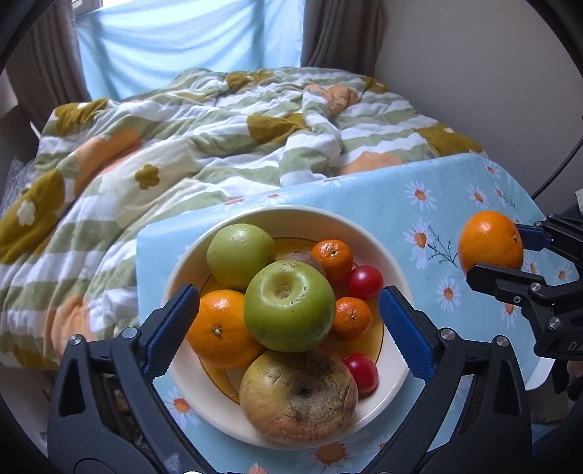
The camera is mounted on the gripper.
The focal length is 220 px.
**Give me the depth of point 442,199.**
27.4 centimetres

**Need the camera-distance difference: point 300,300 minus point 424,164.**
-21.5 centimetres

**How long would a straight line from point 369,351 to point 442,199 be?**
24.2 centimetres

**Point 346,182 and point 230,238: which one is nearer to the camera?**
point 230,238

